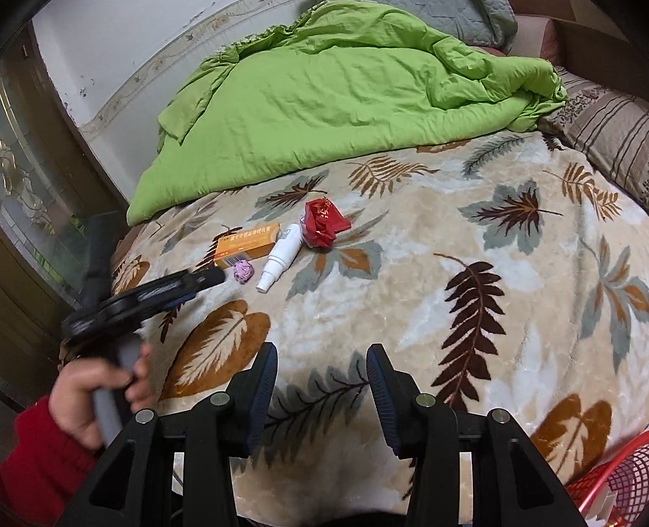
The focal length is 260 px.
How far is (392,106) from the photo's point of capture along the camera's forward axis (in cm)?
49.7

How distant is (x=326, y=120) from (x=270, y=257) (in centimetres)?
38.6

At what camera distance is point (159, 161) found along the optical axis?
612 mm

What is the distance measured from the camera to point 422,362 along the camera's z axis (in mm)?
184

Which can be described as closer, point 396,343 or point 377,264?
point 396,343

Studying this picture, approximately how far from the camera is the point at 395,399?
0.08 m

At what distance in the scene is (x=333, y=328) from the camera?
0.24 metres

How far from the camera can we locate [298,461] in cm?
15.9

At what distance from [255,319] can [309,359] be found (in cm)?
9.0

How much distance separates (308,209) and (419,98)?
1.434 feet

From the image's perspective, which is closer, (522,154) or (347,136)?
(522,154)

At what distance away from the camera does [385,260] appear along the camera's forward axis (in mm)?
275

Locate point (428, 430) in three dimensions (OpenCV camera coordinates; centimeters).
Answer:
(3.0, 4.7, 5.9)

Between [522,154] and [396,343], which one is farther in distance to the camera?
[522,154]

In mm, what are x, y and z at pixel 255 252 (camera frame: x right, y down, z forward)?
(-95, -16, 352)

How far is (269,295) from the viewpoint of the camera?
300mm

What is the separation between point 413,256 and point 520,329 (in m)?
0.13

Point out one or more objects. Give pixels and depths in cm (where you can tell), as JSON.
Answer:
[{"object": "red sleeve", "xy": [23, 468]}, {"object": "green quilt", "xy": [346, 99], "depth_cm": 50.9}, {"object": "red basket", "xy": [622, 476]}]
